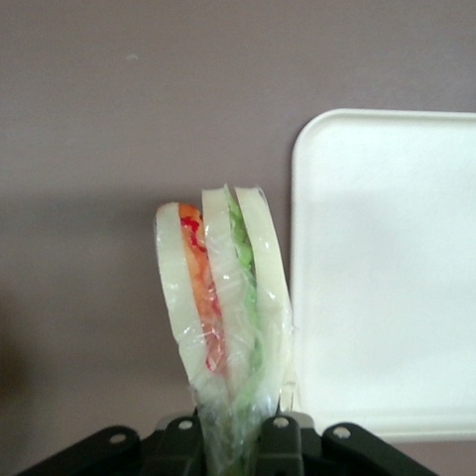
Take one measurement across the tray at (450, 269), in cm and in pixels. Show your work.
Actual size ≈ 27.7 cm
Opposite edges: (449, 113), (449, 439)
Size in pixels = 439 − 113 = 326 px
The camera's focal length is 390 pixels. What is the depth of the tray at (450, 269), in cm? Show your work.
Distance = focal length × actual size / size in pixels = 390 × 27.7 / 326 = 33.1 cm
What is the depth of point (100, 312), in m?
0.300
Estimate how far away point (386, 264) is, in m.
0.307
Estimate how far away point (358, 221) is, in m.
0.299
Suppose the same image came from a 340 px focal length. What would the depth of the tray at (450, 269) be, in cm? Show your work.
Distance = focal length × actual size / size in pixels = 340 × 27.7 / 326 = 28.9 cm
